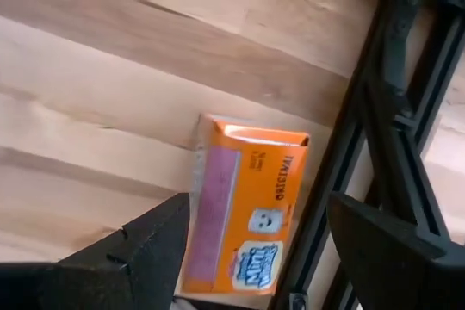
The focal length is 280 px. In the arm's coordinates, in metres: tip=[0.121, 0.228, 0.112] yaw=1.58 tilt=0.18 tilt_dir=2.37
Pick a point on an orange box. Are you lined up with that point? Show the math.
Orange box: pixel (256, 156)
Where the gripper would land: (261, 201)
Offset right in the image ≈ -0.002 m
Offset up in the image ≈ 0.018 m
Image right, in the arm's axes = (cos(yaw), sin(yaw)) = (cos(1.58), sin(1.58)) = (-0.009, 1.000)
Image up, in the arm's axes = (-sin(yaw), cos(yaw)) = (-1.000, -0.009)
Move = offset right × image right + offset up × image up = -0.002 × (-0.009, 1.000) + 0.018 × (-1.000, -0.009) = (-0.018, -0.002) m
Goal = tip + move = (0.121, 0.228) + (-0.018, -0.002) = (0.103, 0.226) m
Distance to move = √((-0.018)² + (-0.002)²) = 0.018 m
Lined up (within 0.02 m)? 0.018 < 0.02, so yes
